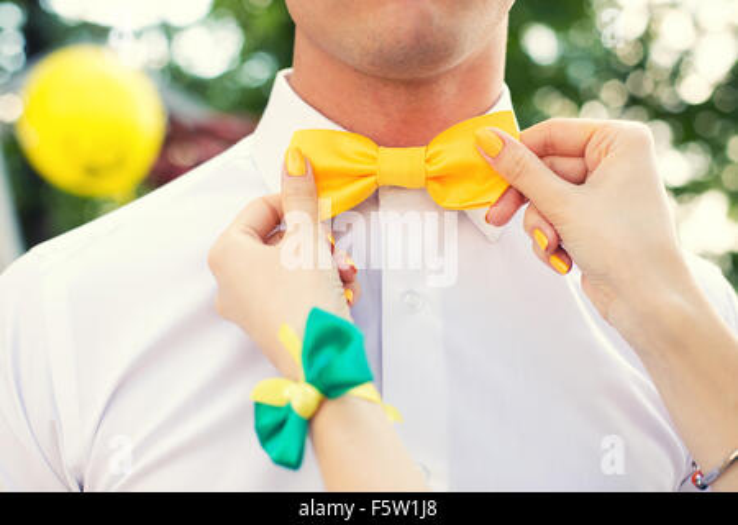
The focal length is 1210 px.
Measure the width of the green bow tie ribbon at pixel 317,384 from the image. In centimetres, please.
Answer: 6.9 centimetres
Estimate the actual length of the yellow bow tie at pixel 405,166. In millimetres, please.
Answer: 118 millimetres
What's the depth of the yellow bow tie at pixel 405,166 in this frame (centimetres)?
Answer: 62.6 centimetres
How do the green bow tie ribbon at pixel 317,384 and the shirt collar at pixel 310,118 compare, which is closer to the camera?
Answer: The green bow tie ribbon
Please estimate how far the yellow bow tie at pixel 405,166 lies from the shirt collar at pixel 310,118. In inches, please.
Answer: 2.9 inches
